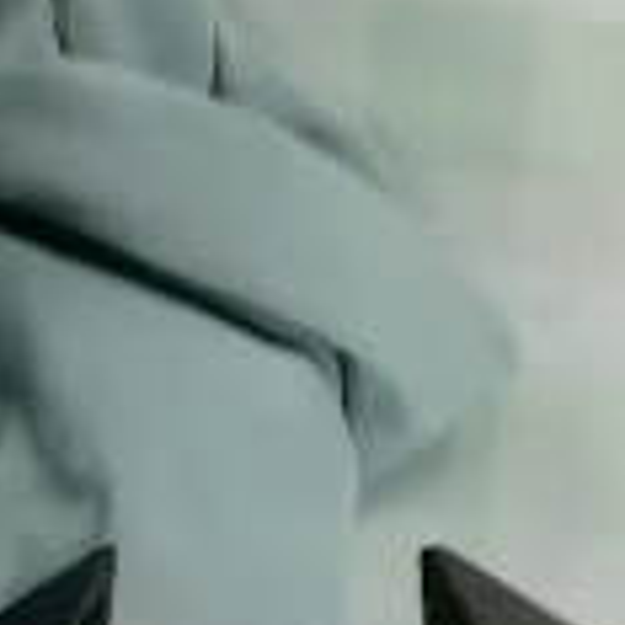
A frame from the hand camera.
1. What is the distance between the camera and pixel column 462, row 50? Roughly is fine.
~0.30 m
2. Say which is more distant from the camera: pixel column 34, row 494 or pixel column 365, row 408.
pixel column 365, row 408
3. Can you tell how far pixel column 547, row 430 is from the camera? Roughly is fine.
~0.30 m
4. how far away is pixel column 408, row 520 from the camera in this shot
Roughly is fine.
~0.29 m
5. I'd like the distance from the camera to pixel column 349, row 45. Roughly is fine.
~0.30 m
